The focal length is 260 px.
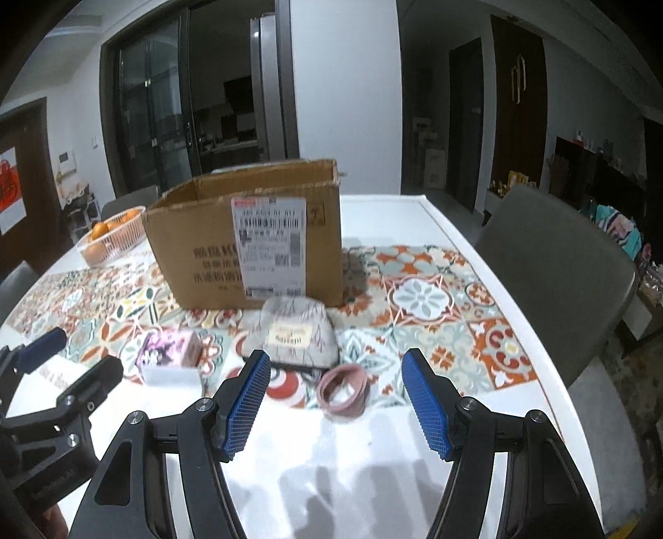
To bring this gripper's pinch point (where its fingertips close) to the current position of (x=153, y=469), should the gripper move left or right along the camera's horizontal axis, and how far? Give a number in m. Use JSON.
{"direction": "left", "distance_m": 0.057}

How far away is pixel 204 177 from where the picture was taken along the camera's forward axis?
1.106 feet

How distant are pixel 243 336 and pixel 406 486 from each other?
0.228 meters

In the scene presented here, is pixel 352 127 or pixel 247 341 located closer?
pixel 247 341

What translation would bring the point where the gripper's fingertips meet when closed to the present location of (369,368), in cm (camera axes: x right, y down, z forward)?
(3.2, 4.3, 10.8)

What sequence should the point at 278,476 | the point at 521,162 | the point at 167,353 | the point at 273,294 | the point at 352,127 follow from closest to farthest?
the point at 278,476
the point at 167,353
the point at 273,294
the point at 352,127
the point at 521,162

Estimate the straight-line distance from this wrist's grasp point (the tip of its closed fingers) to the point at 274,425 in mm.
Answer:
117

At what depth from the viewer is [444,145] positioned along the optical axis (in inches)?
116.62

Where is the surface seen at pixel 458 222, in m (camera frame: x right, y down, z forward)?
(1.247, -0.637, 2.331)

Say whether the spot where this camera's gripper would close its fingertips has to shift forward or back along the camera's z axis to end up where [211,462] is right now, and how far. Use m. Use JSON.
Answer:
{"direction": "back", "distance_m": 0.080}

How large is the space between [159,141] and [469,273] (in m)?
2.021

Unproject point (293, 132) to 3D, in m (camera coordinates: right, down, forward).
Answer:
(-0.233, -0.867, 1.245)

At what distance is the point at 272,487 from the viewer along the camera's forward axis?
146 millimetres

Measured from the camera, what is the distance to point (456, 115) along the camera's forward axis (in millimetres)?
2504

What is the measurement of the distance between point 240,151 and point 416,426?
366.8 cm

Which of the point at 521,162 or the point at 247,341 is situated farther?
the point at 521,162

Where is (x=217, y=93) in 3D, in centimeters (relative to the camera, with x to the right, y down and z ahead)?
(-165.9, -270.6, 256.5)

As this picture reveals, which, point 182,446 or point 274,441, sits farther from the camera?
point 274,441

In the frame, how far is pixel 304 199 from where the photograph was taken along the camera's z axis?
224 mm

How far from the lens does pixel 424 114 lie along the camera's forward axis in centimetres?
293.4

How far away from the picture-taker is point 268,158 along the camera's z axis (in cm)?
153.1

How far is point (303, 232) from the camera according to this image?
0.245 meters

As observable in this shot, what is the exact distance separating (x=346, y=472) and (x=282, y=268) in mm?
208

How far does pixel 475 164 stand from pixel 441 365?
290.4cm

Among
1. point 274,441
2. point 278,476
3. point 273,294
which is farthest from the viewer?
point 273,294

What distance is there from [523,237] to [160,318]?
0.604 metres

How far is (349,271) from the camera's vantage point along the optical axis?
1.227ft
